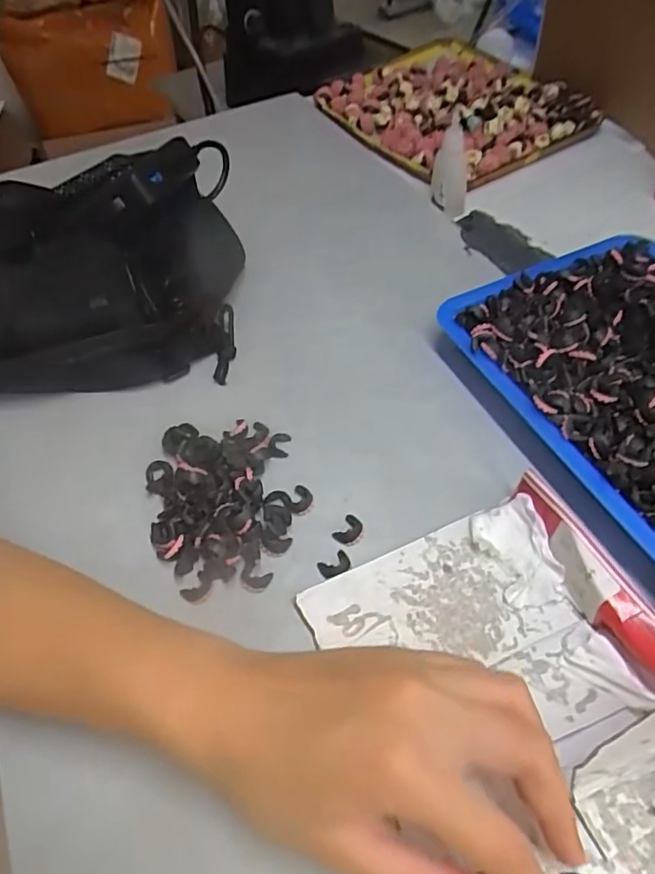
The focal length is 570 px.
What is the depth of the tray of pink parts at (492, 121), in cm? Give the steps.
Edge pixels: (314, 96), (603, 118)
Actual size ≈ 29.5 cm
Apparent size = √((603 - 314)² + (118 - 96)²) = 290 px
Depth = focal length · actual size / apparent size = 570 · 29.5 / 290 = 58.0 cm
